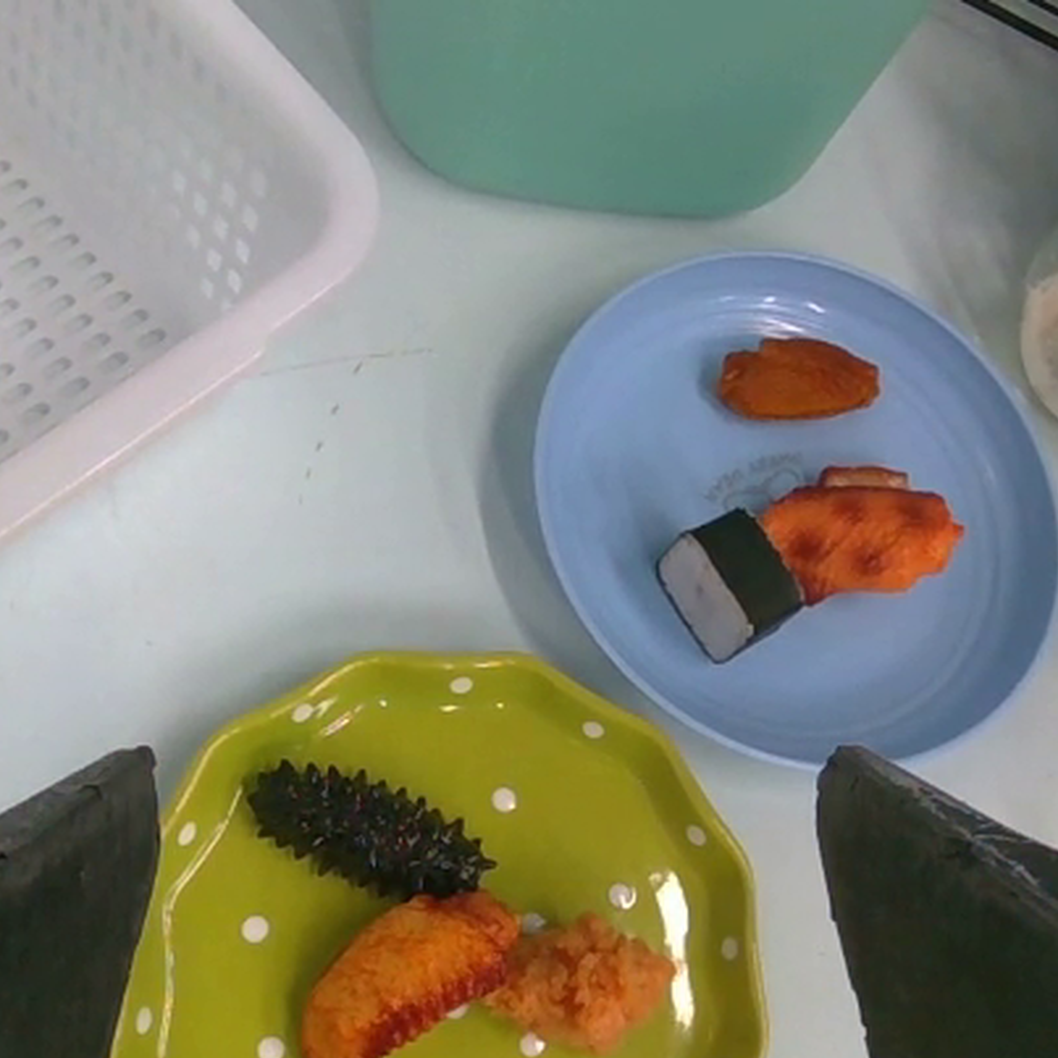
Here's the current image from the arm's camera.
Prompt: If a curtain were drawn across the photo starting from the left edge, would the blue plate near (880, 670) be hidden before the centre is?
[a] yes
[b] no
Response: [b]

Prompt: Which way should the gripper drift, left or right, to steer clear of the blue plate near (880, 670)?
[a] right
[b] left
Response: [b]

